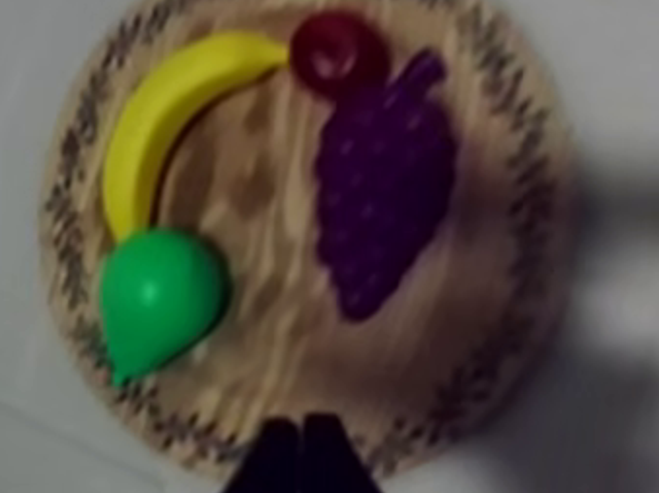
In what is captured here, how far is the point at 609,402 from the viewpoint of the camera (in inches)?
13.28

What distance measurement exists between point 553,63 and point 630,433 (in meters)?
0.187

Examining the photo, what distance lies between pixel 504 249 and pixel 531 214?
2.1 cm

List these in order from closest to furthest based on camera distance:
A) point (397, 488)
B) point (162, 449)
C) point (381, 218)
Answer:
point (381, 218) < point (397, 488) < point (162, 449)

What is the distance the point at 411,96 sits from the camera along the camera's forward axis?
1.102ft

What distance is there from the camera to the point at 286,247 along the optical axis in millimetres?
396

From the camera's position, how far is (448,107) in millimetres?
369

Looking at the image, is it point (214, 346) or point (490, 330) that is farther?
point (214, 346)

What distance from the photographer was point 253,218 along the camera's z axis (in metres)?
0.404

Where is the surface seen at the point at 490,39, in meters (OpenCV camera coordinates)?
(0.080, -0.103, 0.361)

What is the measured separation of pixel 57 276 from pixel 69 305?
0.065ft

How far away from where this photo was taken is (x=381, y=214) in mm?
332

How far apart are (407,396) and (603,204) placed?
13.3 cm

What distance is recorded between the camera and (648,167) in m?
0.342

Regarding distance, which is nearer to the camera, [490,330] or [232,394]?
[490,330]

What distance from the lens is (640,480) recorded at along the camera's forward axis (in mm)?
329

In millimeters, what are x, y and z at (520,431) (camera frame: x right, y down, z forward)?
(92, 89, 350)

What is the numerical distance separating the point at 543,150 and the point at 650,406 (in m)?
0.133

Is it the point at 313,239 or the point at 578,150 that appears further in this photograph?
the point at 313,239

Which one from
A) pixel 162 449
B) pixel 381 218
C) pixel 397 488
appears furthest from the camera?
pixel 162 449

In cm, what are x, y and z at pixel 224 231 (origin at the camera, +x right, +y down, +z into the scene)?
(-5.7, -0.8, 40.9)

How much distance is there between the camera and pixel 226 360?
0.400 meters

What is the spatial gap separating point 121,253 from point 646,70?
28.1 centimetres
